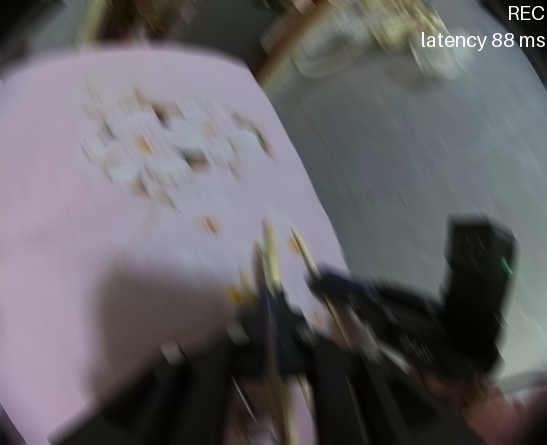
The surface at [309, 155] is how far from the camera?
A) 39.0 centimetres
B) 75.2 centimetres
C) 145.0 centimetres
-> B) 75.2 centimetres
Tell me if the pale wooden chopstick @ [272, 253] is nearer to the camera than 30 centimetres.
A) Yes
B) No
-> A) Yes
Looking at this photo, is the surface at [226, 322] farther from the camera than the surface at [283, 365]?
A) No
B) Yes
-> B) Yes
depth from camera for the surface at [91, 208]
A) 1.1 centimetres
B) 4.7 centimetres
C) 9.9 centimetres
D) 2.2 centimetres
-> C) 9.9 centimetres
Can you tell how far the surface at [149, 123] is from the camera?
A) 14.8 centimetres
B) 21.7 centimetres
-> A) 14.8 centimetres
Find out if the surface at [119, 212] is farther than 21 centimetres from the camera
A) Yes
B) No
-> B) No
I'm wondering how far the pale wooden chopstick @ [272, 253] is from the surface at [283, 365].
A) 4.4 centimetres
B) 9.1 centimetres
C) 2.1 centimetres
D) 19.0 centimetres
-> B) 9.1 centimetres
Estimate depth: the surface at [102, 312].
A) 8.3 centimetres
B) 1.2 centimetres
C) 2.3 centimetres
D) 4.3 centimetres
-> A) 8.3 centimetres
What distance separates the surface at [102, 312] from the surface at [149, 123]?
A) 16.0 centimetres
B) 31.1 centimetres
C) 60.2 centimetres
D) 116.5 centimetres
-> A) 16.0 centimetres
